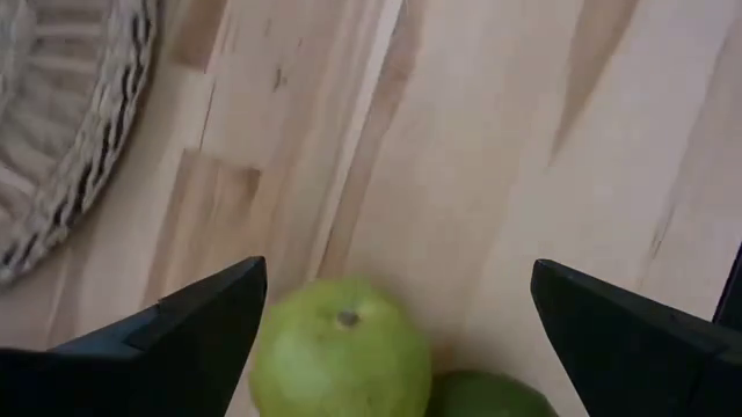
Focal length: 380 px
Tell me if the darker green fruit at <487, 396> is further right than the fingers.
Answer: Yep.
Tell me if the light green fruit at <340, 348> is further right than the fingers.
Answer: Nope.
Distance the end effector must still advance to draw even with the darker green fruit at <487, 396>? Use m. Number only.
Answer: 0.040
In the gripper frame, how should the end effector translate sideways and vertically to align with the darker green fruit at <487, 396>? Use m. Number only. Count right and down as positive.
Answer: (0.044, 0.088)
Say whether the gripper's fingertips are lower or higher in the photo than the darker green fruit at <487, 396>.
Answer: Higher.
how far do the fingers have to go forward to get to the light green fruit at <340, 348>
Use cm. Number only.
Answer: 3.1
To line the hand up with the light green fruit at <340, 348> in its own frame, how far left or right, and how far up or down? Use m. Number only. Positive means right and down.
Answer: (-0.024, 0.051)
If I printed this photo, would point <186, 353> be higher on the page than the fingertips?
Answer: Nope.
